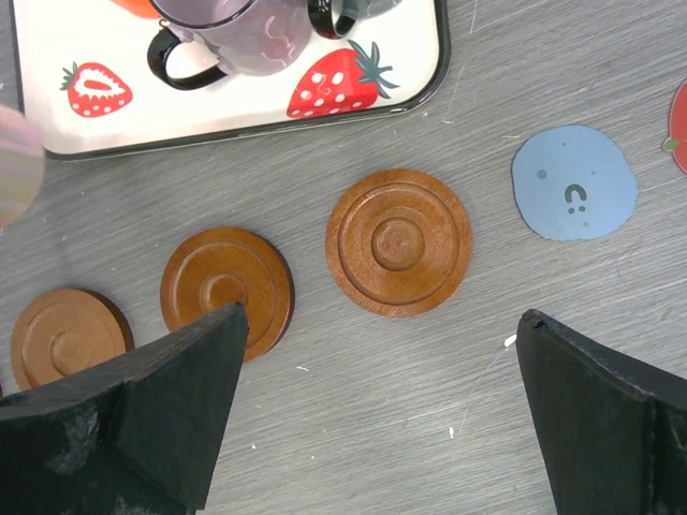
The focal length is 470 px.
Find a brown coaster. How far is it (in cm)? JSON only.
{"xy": [398, 244], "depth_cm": 34.8}
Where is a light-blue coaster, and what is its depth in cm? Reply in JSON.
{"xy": [575, 182], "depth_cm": 33.4}
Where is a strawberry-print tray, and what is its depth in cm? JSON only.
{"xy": [104, 107], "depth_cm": 38.4}
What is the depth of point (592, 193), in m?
0.332
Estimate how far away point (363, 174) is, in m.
0.358
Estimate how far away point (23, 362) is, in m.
0.391
